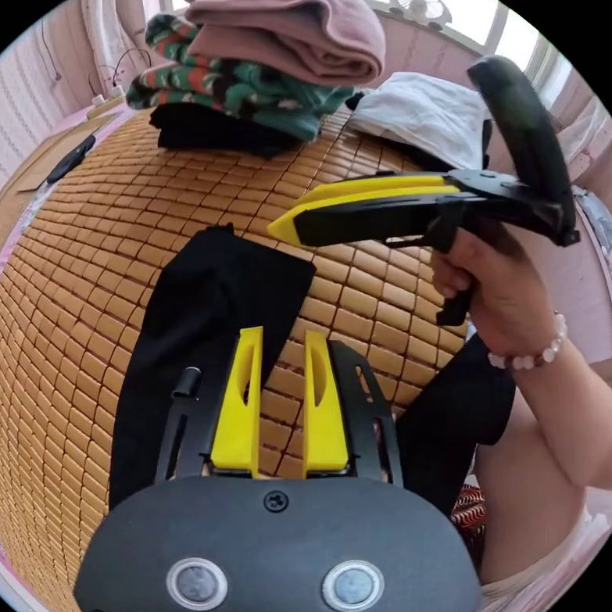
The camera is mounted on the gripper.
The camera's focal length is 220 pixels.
Calculate the distance from the point at 289,311 to the point at 252,286. Use cm.
Answer:
roughly 4.7 cm
How far off is the point at 147,364 from whoever took this picture, in cm?
Answer:
roughly 17.9 cm
Can you tell how far the point at 245,420 is from the camera, in cm?
Answer:
roughly 6.8 cm
From this vantage point, how far off is the point at 289,311, in cm?
Answer:
roughly 21.8 cm
Depth of the point at 252,251 from the viewer, in cm?
Answer:
roughly 23.7 cm
